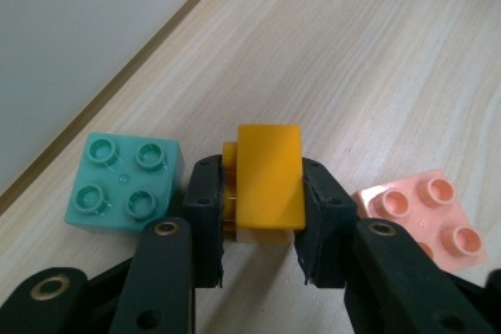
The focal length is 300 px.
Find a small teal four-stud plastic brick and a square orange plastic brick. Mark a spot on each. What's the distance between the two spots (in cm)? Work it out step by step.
Small teal four-stud plastic brick: at (131, 169), depth ≈ 9.7 cm
Square orange plastic brick: at (414, 201), depth ≈ 9.7 cm
Difference across the image ≈ 9.2 cm
Depth difference = 9.7 - 9.7 = 0.0 cm
Straight-line distance = √(difference across the image² + depth difference²) = √(9.2² + 0.0²) = 9.2 cm
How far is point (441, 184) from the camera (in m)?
0.097
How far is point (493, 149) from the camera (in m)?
0.127
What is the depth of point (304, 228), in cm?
7.8
